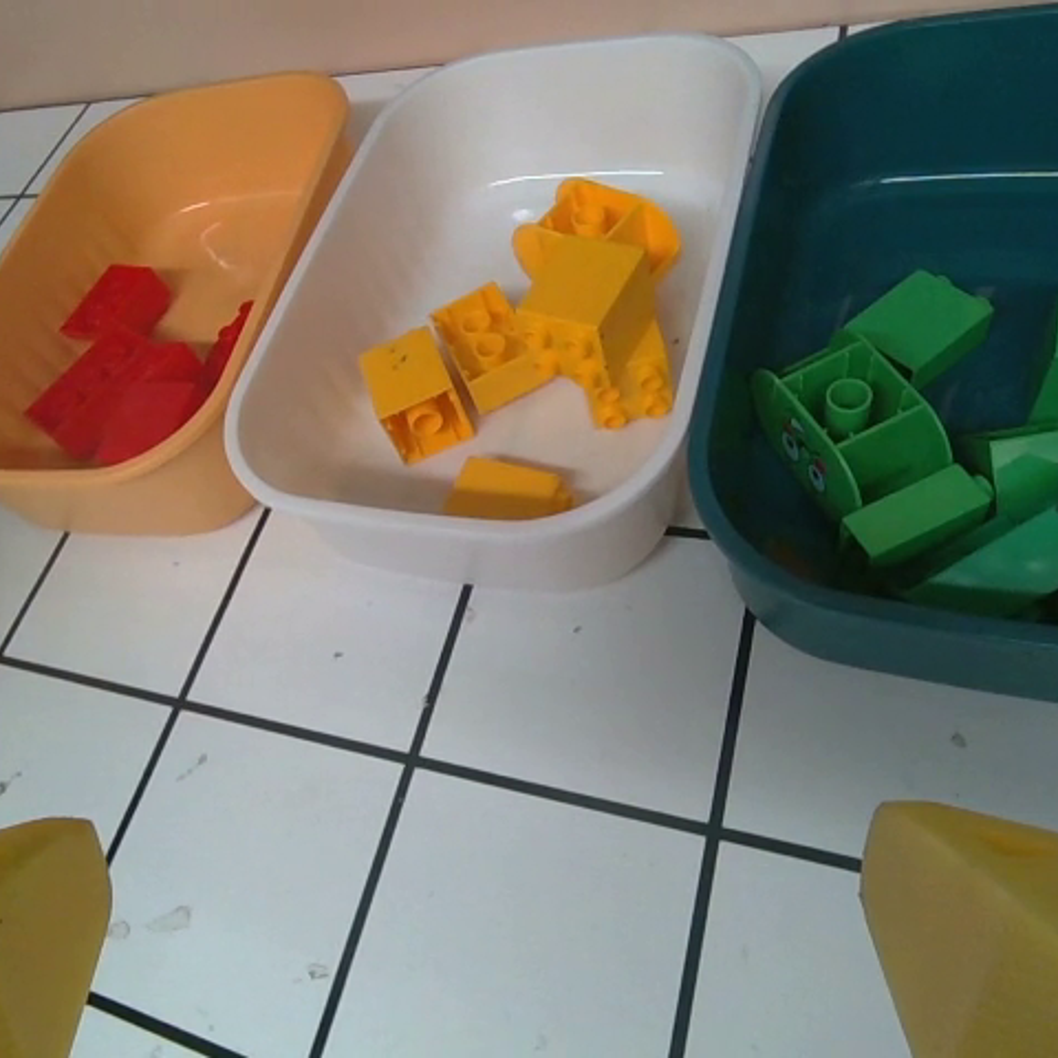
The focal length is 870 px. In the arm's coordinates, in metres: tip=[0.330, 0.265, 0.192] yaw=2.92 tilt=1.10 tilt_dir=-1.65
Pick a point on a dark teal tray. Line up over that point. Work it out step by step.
Dark teal tray: at (902, 179)
Spot straight below the gripper: (662, 1031)
Offset right in the image: about 0.143 m
Offset up in the image: about 0.295 m
Image right, in the arm's axes = (cos(yaw), sin(yaw)) = (cos(2.92), sin(2.92)) = (-0.976, 0.220)
Image up, in the arm's axes = (-sin(yaw), cos(yaw)) = (-0.220, -0.976)
Move = offset right * image right + offset up * image up = 0.143 * (-0.976, 0.220) + 0.295 * (-0.220, -0.976) = (-0.204, -0.256) m
Goal = tip + move = (0.330, 0.265) + (-0.204, -0.256) = (0.126, 0.009) m
Distance to move = sqrt((-0.204)^2 + (-0.256)^2) = 0.327 m
Already lined up (within 0.02 m)? 0.327 >= 0.02, so no
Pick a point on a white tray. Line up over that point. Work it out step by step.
White tray: at (494, 144)
Spot straight below the gripper: (662, 1031)
Offset right in the image: about -0.020 m
Offset up in the image: about 0.361 m
Image right, in the arm's axes = (cos(yaw), sin(yaw)) = (cos(2.92), sin(2.92)) = (-0.976, 0.220)
Image up, in the arm's axes = (-sin(yaw), cos(yaw)) = (-0.220, -0.976)
Move = offset right * image right + offset up * image up = -0.020 * (-0.976, 0.220) + 0.361 * (-0.220, -0.976) = (-0.060, -0.357) m
Goal = tip + move = (0.330, 0.265) + (-0.060, -0.357) = (0.270, -0.092) m
Distance to move = sqrt((-0.060)^2 + (-0.357)^2) = 0.362 m
Already lined up (within 0.02 m)? 0.362 >= 0.02, so no
